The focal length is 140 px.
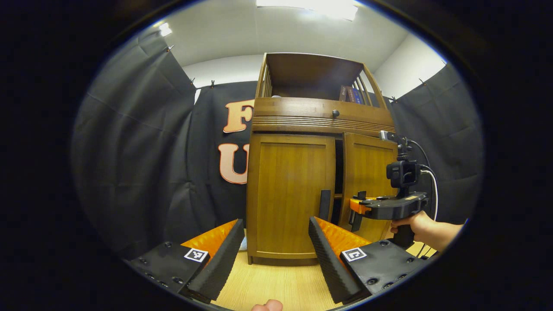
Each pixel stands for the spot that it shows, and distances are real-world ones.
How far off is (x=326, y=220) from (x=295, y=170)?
20.7 cm

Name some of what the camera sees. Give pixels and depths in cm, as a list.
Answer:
- shoe cabinet (319,116): 44.2 cm

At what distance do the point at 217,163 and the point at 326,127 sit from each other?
0.833 meters

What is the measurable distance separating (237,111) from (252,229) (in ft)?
3.015

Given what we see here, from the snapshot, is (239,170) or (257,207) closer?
(257,207)

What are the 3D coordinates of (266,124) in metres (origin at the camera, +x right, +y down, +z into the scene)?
(-0.033, -0.128, 0.449)

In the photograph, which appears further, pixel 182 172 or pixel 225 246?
pixel 182 172

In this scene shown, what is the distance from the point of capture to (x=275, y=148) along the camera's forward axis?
0.439m

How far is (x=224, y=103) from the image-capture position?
3.365 ft

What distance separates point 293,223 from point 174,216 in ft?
2.749

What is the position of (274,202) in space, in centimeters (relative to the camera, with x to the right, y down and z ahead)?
(-0.4, 15.9, 41.9)

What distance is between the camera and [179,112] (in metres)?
0.822

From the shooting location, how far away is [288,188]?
1.386ft

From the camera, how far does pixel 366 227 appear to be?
0.342 m

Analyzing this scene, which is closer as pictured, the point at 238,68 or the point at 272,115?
the point at 272,115

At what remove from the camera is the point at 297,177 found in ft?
1.396

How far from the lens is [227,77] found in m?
1.171

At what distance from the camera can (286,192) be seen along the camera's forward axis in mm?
421
